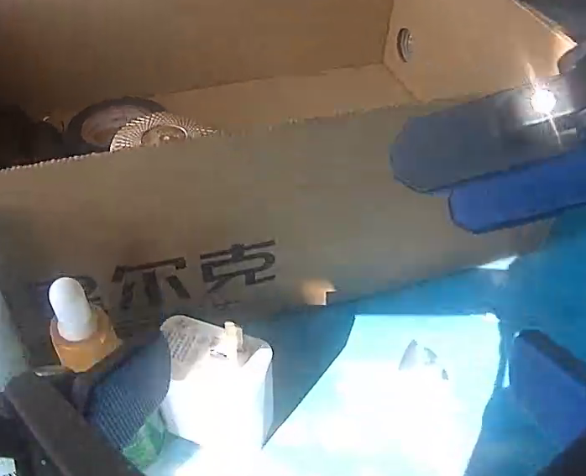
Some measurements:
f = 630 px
[request] Compared with the spot at column 368, row 460, is the spot at column 44, row 130 closer to the camera? Write 1 for yes and 0 for no.
[reply] 0
[request] How far off is the spot at column 279, row 196 from whoever took this picture? Measure in mm.
[reply] 233 mm.
[request] If I'm looking through this camera, how far away is the spot at column 264, row 424? Measure in mm.
[reply] 245 mm.
[request] Looking at this photo, what's the depth of the spot at column 366, row 318? Measure in mm.
[reply] 301 mm.
